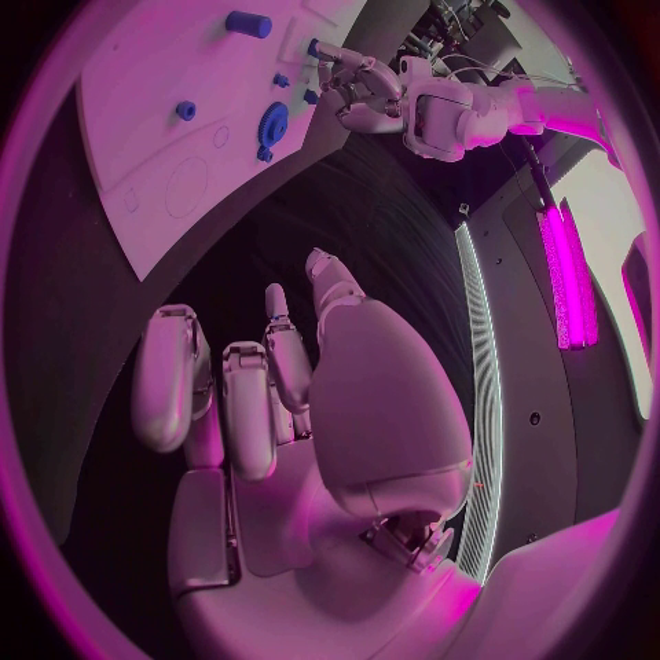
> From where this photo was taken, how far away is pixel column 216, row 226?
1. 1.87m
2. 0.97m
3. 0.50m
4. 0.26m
4.
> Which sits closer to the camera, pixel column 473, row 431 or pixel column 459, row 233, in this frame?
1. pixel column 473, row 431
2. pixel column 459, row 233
1.
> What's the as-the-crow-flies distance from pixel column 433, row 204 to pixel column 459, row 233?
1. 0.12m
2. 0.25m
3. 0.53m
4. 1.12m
3.
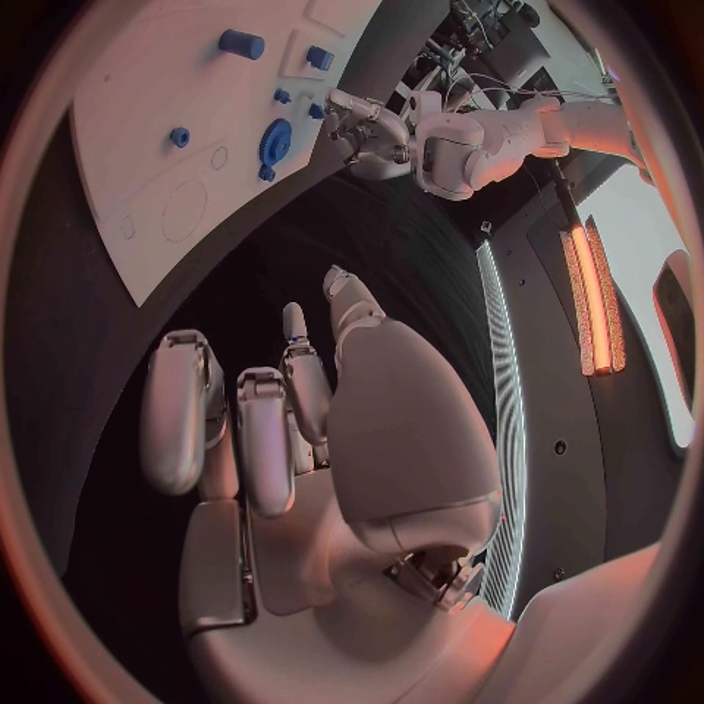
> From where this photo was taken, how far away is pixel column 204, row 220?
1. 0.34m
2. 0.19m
2.
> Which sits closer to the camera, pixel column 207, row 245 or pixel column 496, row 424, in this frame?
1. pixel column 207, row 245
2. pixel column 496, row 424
1.
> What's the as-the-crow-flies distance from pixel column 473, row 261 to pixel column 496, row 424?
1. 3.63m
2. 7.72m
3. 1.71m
3.
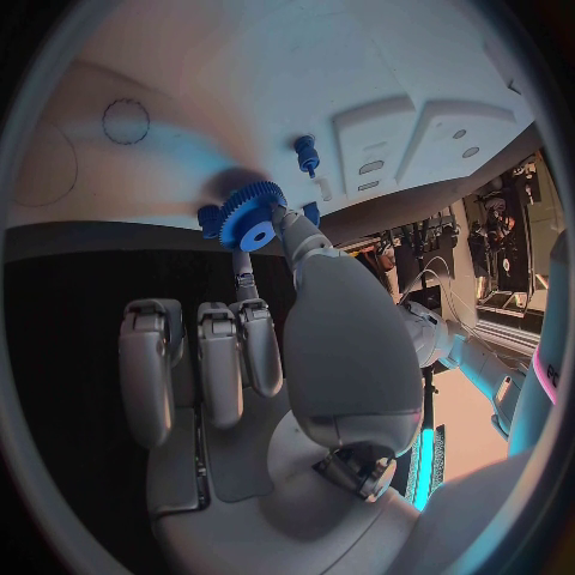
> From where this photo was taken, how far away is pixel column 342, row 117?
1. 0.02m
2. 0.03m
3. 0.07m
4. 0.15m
3.
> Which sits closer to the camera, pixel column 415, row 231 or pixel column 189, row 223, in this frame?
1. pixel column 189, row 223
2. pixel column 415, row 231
1.
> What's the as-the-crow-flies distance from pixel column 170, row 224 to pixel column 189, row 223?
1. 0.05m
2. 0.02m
2.
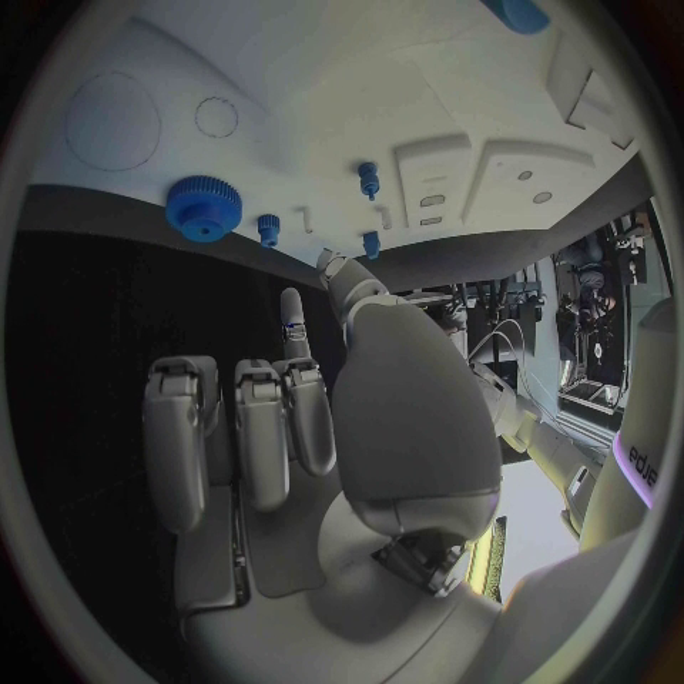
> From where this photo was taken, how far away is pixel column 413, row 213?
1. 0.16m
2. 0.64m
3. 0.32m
1.
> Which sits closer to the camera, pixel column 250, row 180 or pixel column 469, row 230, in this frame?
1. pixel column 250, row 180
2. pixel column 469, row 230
1.
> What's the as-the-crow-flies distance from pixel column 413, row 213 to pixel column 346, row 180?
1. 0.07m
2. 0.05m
1.
